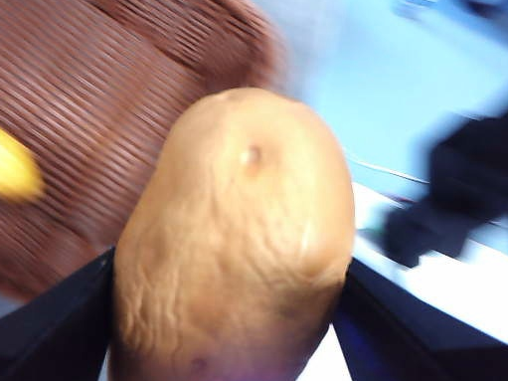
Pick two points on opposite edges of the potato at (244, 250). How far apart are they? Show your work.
Physical span: about 5.5 cm
Opposite edges: (117, 244), (350, 256)
Span in the image = sqrt((350 - 117)^2 + (256 - 244)^2) = 233 px
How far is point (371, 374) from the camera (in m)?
0.107
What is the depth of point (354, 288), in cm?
11.1
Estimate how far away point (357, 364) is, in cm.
11.6
